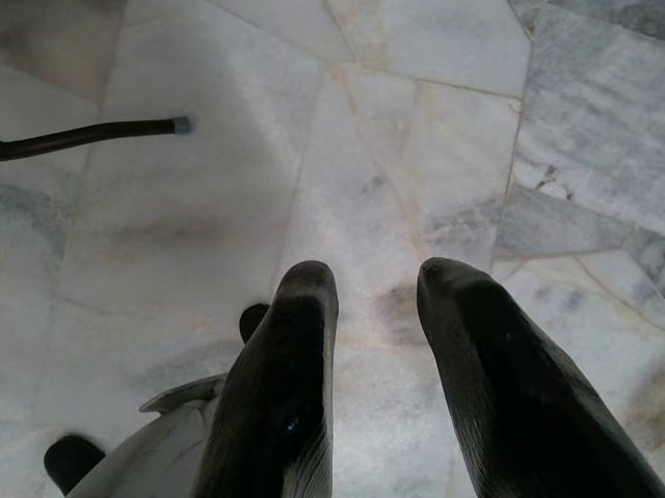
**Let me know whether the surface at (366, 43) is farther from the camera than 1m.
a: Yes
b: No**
b: No

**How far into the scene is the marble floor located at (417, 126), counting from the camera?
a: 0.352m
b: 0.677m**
b: 0.677m

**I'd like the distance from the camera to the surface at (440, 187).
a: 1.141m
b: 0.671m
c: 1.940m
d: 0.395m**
b: 0.671m

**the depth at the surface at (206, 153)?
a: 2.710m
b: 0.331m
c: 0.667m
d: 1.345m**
c: 0.667m

